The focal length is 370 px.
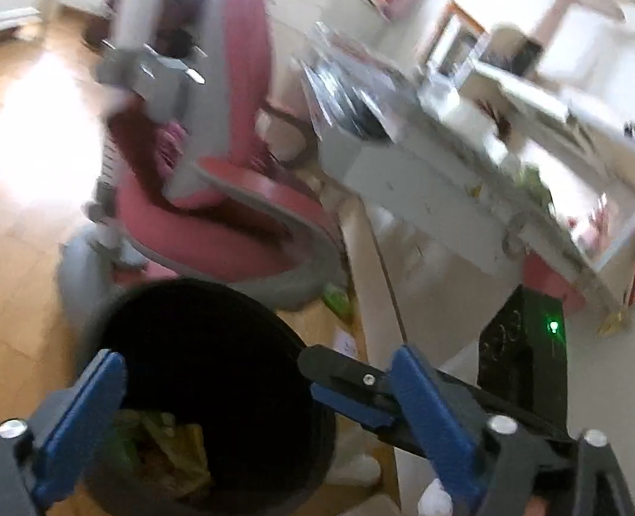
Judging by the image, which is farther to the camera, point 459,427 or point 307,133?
point 307,133

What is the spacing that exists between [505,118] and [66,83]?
77.05 inches

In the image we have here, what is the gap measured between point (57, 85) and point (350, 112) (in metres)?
1.763

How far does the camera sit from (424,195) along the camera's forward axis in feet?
1.409

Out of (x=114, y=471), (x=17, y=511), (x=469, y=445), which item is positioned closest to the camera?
(x=17, y=511)

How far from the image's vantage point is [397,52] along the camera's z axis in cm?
199.7

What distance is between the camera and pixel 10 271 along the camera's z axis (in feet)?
2.215

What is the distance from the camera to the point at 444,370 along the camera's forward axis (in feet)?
1.878

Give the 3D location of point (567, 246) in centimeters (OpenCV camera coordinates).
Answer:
(29.6, -1.2, 36.1)

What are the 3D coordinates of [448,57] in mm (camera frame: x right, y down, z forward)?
(445, -627, 1007)

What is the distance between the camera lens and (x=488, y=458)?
69mm

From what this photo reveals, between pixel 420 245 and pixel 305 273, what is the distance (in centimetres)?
80.5

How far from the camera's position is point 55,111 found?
1220 mm

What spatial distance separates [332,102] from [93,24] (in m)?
2.563

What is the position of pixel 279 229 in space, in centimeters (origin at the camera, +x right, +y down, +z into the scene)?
(-6.3, -4.7, 60.5)

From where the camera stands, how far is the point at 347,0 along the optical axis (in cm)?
170.1

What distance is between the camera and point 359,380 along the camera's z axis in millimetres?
170

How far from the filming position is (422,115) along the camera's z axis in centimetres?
26.9

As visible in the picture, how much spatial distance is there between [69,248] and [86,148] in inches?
26.87

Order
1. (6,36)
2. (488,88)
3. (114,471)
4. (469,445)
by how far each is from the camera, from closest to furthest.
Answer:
(469,445) → (114,471) → (488,88) → (6,36)

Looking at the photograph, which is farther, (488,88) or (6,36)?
(6,36)

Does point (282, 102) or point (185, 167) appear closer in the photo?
point (185, 167)

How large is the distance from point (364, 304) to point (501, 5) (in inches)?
57.85
